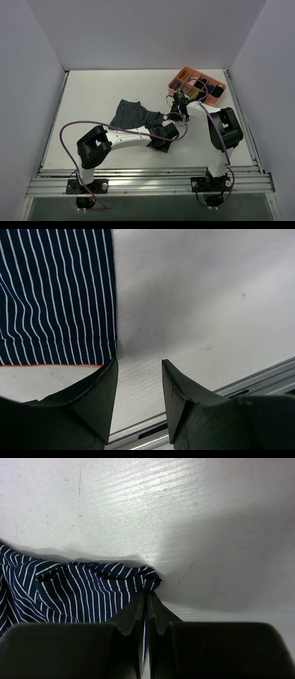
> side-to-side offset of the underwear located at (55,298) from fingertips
2.8 inches left, more or less.
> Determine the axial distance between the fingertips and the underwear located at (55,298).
1.5 inches ahead.
